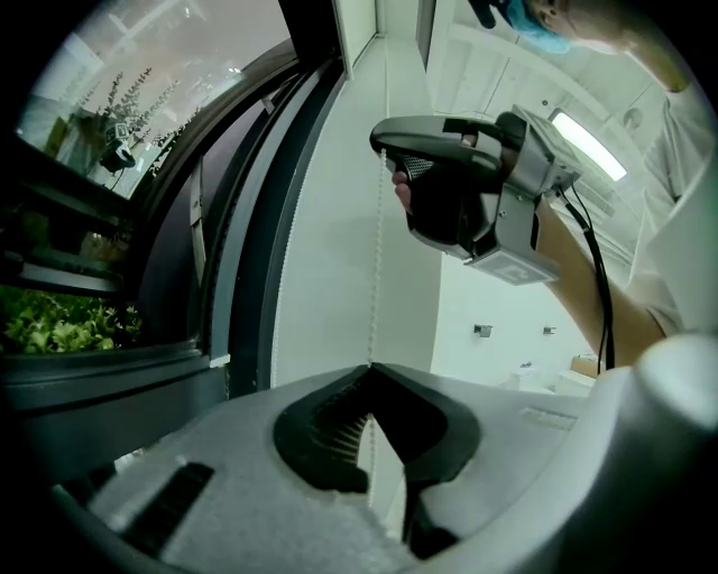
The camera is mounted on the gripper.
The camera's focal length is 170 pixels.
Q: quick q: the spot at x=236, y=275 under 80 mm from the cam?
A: No
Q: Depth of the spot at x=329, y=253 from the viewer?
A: Approx. 236 mm
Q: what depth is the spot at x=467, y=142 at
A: Approx. 88 mm
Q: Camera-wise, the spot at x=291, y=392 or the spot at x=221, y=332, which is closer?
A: The spot at x=291, y=392
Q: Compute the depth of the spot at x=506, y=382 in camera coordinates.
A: Approx. 1429 mm
